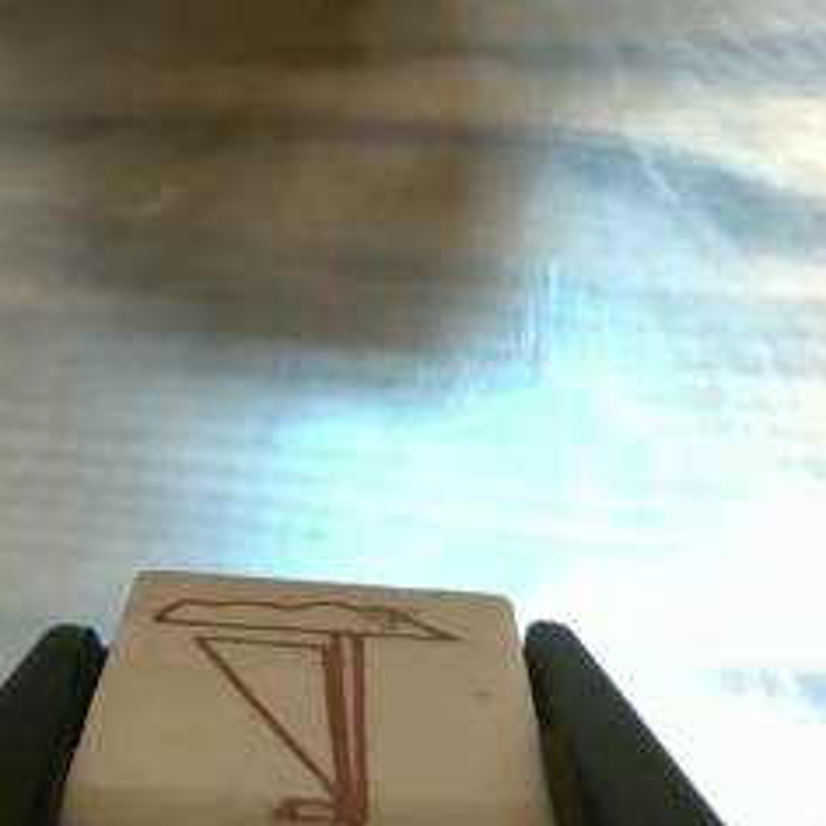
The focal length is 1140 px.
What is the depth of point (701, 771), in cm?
14.3
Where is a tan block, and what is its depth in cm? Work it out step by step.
Pixel: (309, 775)
Opposite edges: (82, 747), (537, 747)
Apparent span = 537 − 82 = 455 px
Real span ≈ 3.0 cm
Depth = focal length × real span / apparent span = 1140 × 3.0 / 455 = 7.5 cm
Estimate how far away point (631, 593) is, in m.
0.126
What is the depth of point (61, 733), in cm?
7.5
